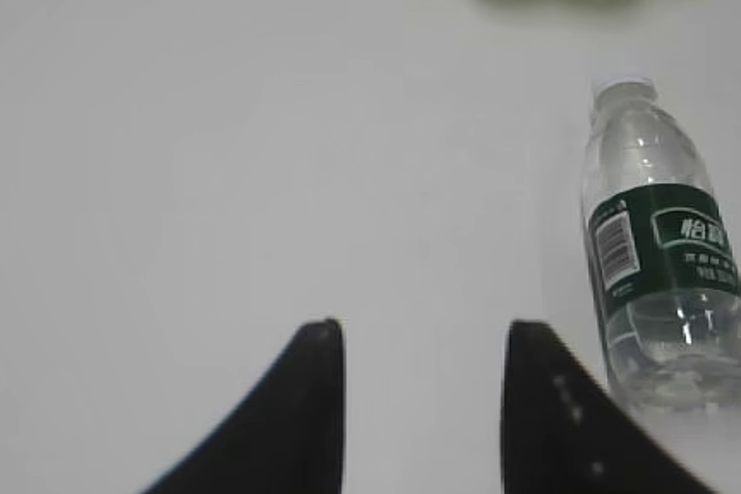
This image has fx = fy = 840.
What's the left-right separation from the fingertips to the bottle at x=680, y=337? Answer in metres.

right: 0.107

Compute the distance along the gripper's forward axis from the finger tips to the bottle. Answer in metres. Just the number.

0.192

